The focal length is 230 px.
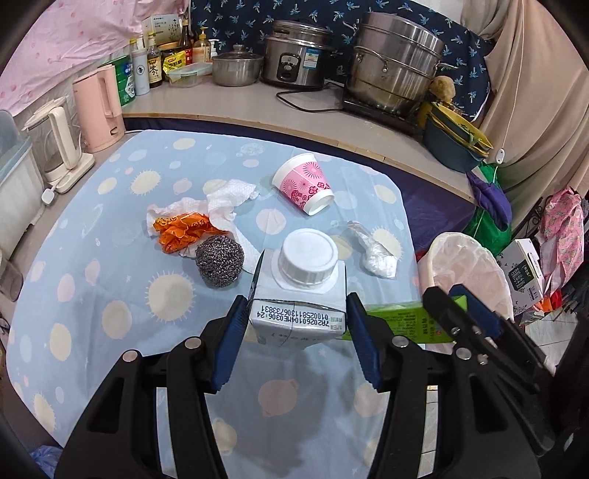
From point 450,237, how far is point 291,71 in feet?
2.21

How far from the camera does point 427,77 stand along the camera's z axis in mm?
466

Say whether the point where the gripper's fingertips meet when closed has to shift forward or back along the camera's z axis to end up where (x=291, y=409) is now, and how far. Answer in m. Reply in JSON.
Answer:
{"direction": "forward", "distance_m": 0.062}

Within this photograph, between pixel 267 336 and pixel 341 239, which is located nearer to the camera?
pixel 267 336

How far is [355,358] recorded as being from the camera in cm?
23.9

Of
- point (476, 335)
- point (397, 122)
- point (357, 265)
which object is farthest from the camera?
point (397, 122)

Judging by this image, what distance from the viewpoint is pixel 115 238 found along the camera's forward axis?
0.27m

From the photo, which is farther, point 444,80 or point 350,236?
point 444,80

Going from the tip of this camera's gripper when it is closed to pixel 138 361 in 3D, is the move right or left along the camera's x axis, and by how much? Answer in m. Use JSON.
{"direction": "left", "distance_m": 0.057}

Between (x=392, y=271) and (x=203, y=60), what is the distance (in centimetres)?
103.4

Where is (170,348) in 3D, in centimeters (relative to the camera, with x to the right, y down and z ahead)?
(-14.0, 12.3, 20.4)

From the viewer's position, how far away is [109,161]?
364 mm

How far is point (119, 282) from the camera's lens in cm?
23.1

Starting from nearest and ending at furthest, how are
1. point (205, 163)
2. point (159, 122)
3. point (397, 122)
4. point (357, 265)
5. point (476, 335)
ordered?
point (476, 335) < point (357, 265) < point (205, 163) < point (159, 122) < point (397, 122)

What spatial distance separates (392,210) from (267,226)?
0.811ft

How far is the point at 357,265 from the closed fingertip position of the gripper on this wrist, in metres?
0.21

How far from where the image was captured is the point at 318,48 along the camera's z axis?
1.798 ft

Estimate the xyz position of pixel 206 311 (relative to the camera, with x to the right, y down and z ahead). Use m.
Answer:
(-0.103, 0.085, 0.241)

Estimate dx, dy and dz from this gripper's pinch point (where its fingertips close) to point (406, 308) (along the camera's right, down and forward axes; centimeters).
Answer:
(7.8, 1.4, 1.0)

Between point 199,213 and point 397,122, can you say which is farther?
point 397,122

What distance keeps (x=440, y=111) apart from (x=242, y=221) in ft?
2.01

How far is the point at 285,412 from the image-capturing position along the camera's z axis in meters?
0.19

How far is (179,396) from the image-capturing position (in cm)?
4.8

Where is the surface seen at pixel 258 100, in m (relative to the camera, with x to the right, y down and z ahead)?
(-0.106, -0.404, 0.568)

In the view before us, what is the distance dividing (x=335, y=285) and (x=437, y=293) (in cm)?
7.7

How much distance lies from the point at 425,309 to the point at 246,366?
0.19 meters

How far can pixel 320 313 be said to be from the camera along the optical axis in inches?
3.82
